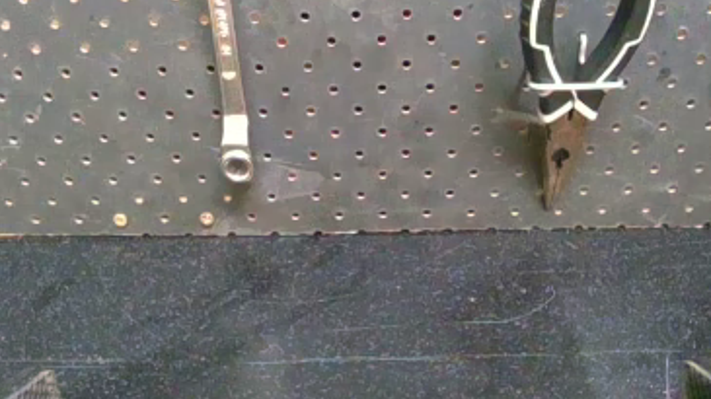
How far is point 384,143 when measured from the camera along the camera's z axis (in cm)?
35.1

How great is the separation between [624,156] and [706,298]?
3.37 inches

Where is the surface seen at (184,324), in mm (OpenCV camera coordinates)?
(-87, 63, 322)

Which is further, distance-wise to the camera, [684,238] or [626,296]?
[684,238]

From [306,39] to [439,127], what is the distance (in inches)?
3.39

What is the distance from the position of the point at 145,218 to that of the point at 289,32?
0.14 metres

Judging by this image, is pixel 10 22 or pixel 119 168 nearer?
pixel 10 22

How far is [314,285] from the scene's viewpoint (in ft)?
1.13

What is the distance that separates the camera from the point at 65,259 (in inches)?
14.44

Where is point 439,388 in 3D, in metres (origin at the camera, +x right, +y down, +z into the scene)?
(0.037, 0.083, 0.283)

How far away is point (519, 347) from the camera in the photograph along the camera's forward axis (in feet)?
0.99

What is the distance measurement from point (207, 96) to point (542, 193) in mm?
197

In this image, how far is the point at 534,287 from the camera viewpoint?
1.108ft

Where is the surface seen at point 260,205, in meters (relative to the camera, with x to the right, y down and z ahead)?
(-0.056, 0.003, 0.371)

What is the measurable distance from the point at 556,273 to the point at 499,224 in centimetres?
4.6

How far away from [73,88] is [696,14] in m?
0.33

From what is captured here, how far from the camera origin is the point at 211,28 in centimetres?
32.0

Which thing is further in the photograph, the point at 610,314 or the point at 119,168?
the point at 119,168

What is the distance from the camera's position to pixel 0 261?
36.7cm

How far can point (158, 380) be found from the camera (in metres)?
0.29

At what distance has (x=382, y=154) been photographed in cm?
35.4
